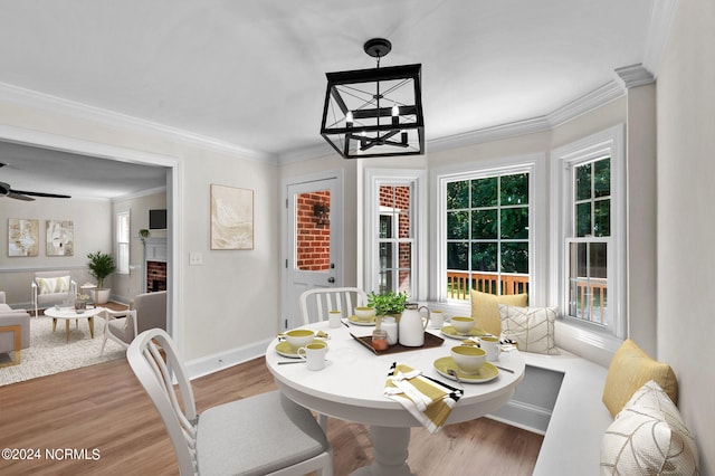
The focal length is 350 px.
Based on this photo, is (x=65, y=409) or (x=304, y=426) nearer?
(x=304, y=426)

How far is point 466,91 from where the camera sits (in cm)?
249

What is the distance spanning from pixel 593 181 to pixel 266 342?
3679mm

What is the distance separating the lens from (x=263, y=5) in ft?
5.20

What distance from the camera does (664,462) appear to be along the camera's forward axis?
36.7 inches

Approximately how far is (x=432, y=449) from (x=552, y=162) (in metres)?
2.42

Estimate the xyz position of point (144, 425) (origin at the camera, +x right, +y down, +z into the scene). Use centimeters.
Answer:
(-156, 137, 258)

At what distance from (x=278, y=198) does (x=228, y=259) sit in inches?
39.1

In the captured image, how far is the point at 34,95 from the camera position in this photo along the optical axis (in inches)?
97.6

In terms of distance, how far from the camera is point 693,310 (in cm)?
120

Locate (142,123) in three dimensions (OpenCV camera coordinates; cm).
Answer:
(-189, -100, 308)

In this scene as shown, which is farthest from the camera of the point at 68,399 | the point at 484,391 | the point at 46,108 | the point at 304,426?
the point at 68,399

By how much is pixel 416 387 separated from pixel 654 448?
67 cm

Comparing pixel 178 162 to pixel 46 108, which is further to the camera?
pixel 178 162

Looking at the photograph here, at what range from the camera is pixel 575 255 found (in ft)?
9.36

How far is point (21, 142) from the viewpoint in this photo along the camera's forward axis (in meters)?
2.49

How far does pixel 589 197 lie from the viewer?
2752 millimetres

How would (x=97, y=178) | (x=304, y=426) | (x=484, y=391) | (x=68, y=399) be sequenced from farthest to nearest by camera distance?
(x=97, y=178), (x=68, y=399), (x=304, y=426), (x=484, y=391)

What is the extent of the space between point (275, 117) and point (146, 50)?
3.85 ft

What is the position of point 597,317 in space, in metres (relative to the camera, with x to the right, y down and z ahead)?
(1.82, 0.61, 2.67)

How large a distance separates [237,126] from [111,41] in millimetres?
1408

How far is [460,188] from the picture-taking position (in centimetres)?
363

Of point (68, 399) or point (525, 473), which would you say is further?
point (68, 399)
